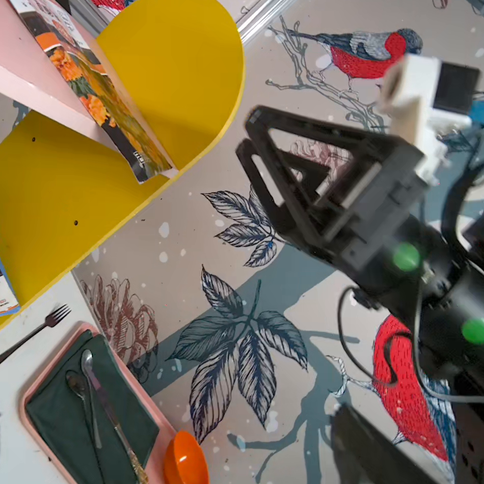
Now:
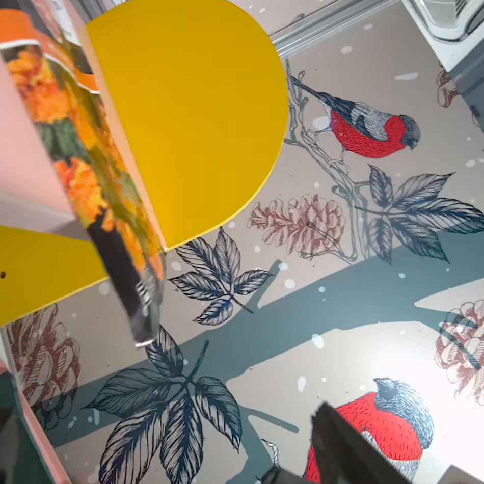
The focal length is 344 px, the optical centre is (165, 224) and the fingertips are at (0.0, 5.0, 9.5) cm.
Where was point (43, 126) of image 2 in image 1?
[70, 82]
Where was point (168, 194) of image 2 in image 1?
[169, 133]
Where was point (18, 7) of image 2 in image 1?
[49, 31]
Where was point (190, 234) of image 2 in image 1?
[192, 156]
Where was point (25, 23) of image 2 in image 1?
[54, 37]
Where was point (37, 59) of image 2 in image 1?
[62, 52]
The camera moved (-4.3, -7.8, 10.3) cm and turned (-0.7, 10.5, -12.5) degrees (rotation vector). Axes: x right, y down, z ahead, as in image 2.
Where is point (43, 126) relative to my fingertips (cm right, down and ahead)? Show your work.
Match in image 1: (70, 82)
Lens distortion: small, but non-square pixels can throw off triangulation
Depth ≈ 11.0 cm
Right of the camera ≈ -3.9 cm
Down from the camera ≈ -2.9 cm
From the fingertips = (right, down, depth) - fingertips = (-3.9, -2.9, 11.0) - (0.0, 5.0, 9.5) = (-3.9, -7.9, 1.5) cm
If I closed now, would that point be between the fingertips? no
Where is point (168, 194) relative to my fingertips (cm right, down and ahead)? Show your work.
Match in image 1: (169, 133)
Lens distortion: small, but non-square pixels can throw off triangulation
Depth ≈ 26.7 cm
Right of the camera ≈ 0.3 cm
Down from the camera ≈ -2.1 cm
From the fingertips = (right, down, depth) - fingertips = (0.3, -2.1, 26.7) - (0.0, 5.0, 9.5) = (0.3, -7.1, 17.2) cm
If I closed now, would that point be between the fingertips? no
